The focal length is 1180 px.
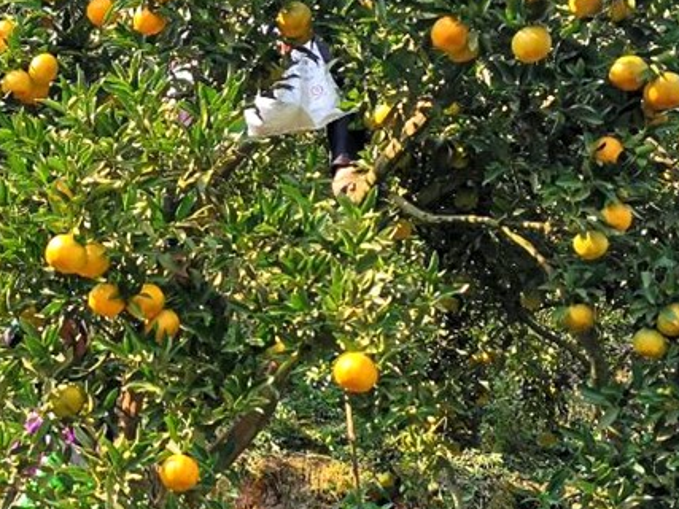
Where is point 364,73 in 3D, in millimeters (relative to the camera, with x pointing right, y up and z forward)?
(50, 412, 2828)

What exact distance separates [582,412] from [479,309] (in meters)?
1.37

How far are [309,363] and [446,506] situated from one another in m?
4.10

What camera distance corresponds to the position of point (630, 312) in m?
2.90

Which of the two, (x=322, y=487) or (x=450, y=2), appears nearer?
(x=450, y=2)

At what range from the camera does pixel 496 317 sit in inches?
154

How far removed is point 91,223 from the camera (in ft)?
7.13

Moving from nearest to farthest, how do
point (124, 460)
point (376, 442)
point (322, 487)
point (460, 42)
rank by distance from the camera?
1. point (124, 460)
2. point (460, 42)
3. point (376, 442)
4. point (322, 487)

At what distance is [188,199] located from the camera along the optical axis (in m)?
2.31

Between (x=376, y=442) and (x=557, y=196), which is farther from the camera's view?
(x=376, y=442)

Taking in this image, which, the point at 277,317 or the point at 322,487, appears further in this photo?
the point at 322,487

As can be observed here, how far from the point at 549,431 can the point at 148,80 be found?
223cm

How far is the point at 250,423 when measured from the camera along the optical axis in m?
2.98

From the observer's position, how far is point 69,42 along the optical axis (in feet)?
8.90

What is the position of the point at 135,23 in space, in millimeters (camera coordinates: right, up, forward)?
(-428, 485, 2496)

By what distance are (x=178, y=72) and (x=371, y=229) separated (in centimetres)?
63

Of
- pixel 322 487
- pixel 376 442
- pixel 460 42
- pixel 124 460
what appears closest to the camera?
pixel 124 460

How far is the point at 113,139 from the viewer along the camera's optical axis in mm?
2234

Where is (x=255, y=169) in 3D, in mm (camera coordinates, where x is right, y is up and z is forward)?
(-234, 232, 3282)

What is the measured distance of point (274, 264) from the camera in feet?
7.68

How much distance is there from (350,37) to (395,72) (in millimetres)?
132

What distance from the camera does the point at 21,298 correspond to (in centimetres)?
223

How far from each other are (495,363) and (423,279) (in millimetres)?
1652
